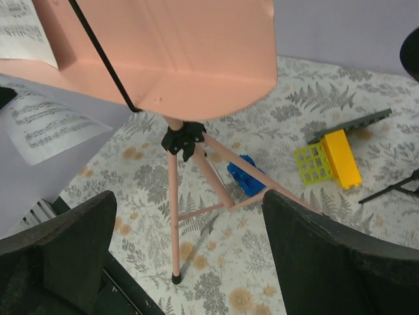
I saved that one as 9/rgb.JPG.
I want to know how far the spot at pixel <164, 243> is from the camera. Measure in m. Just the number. 0.615
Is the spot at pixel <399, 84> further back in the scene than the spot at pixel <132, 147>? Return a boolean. false
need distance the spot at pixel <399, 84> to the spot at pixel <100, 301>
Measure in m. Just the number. 0.803
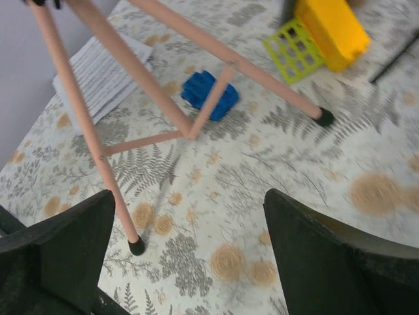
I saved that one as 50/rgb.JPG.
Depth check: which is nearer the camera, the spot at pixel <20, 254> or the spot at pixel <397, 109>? spot at pixel <20, 254>
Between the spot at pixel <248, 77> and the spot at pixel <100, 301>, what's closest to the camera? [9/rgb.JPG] spot at pixel <248, 77>
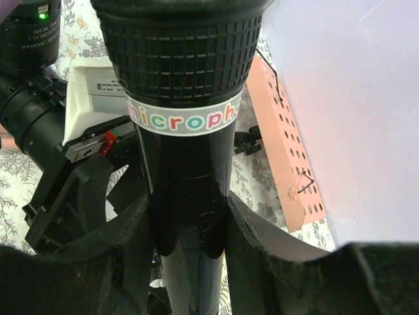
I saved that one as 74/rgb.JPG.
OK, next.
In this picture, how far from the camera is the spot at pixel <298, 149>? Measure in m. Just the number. 0.699
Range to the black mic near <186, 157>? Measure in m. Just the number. 0.086
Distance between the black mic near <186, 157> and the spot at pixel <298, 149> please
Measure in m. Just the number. 0.652
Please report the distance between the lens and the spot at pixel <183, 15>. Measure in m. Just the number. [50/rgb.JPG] 0.622
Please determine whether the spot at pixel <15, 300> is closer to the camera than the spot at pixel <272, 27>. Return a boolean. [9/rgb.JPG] true
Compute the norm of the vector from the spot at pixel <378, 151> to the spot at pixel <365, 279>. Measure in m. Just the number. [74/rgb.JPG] 0.675
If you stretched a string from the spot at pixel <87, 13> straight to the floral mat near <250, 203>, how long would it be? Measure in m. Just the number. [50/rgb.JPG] 0.262
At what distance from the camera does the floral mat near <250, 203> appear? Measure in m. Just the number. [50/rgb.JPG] 0.349
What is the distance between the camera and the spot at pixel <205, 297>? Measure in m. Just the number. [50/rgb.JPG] 0.317
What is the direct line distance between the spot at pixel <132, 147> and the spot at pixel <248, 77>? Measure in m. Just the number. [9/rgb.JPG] 0.734
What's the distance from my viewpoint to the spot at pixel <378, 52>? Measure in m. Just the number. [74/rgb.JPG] 0.614
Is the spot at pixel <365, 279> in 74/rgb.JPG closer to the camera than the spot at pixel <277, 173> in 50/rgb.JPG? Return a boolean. true
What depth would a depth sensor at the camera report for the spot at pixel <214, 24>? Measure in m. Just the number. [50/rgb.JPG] 0.555
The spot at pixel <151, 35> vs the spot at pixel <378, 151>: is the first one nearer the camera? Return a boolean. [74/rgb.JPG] true
